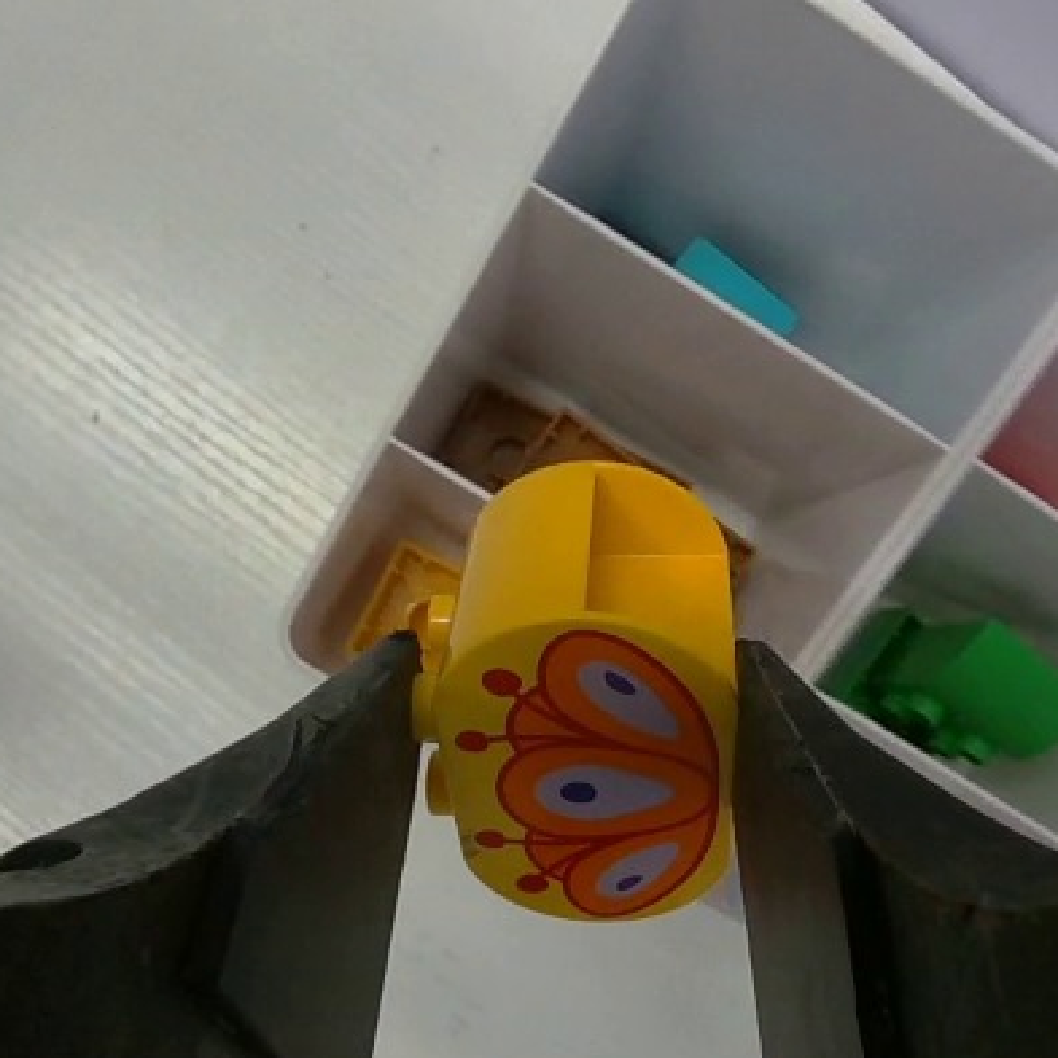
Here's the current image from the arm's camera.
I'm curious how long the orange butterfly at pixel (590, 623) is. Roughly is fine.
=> 0.07 m
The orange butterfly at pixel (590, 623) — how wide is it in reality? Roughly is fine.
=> 0.04 m
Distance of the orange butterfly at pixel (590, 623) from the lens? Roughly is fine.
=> 0.12 m
